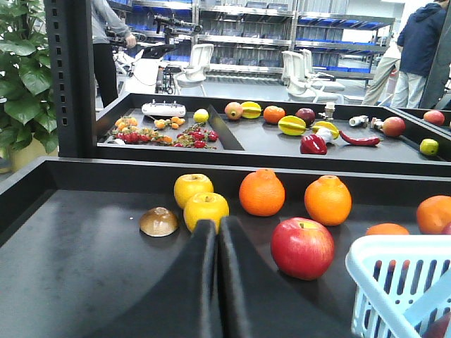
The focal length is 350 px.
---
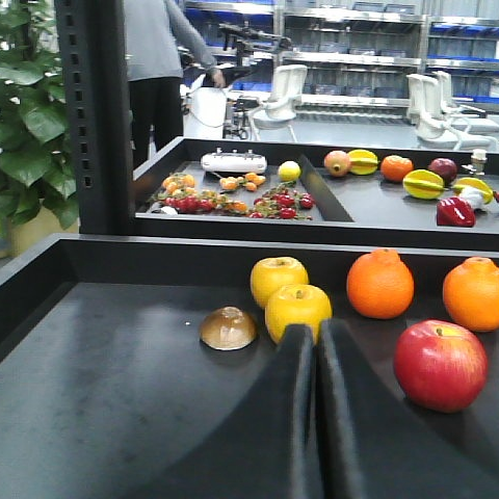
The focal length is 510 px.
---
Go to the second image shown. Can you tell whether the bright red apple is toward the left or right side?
Right
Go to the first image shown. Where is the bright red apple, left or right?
Right
